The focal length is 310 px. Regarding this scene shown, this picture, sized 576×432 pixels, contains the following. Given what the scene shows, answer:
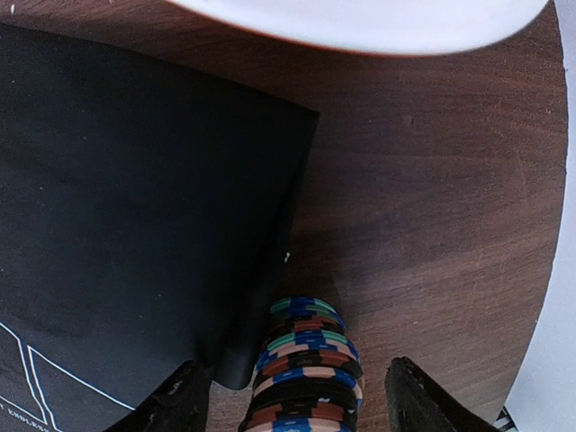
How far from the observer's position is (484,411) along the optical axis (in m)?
0.18

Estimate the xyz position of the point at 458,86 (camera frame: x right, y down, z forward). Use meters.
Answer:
(0.064, -0.049, 0.099)

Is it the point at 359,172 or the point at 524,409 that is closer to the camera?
the point at 359,172

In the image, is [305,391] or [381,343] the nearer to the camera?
[305,391]

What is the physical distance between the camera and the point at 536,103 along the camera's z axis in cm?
10.3

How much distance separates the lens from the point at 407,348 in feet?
0.45

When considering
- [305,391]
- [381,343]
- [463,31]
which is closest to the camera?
[463,31]

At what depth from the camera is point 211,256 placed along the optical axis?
0.09 metres

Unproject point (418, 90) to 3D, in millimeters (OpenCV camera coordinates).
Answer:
(46, -45, 98)

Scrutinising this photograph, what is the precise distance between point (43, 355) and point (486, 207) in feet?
0.74

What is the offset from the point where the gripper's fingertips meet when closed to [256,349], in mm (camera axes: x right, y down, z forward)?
(-14, -6, 11)

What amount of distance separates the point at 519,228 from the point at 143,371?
0.18m

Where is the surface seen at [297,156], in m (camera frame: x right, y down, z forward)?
(0.001, -0.016, 0.083)

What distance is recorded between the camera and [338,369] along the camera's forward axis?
0.290 ft

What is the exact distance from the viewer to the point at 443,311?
0.13m

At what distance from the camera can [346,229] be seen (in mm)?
112

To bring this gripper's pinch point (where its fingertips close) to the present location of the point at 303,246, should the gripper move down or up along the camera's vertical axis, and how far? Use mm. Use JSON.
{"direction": "up", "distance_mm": 43}

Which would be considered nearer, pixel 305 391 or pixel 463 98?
pixel 305 391

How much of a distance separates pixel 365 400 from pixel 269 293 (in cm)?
10.5

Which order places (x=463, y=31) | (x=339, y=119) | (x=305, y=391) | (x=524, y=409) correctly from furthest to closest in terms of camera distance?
1. (x=524, y=409)
2. (x=339, y=119)
3. (x=305, y=391)
4. (x=463, y=31)

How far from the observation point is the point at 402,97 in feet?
0.32

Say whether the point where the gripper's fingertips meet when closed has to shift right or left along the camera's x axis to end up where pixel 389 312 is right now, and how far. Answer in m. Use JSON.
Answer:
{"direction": "right", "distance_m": 0.042}

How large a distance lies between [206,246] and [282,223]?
0.078 feet

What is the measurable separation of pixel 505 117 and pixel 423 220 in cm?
6.0

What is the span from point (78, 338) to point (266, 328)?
0.08 meters

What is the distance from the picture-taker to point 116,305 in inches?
3.77

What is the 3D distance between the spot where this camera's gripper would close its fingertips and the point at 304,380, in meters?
0.01
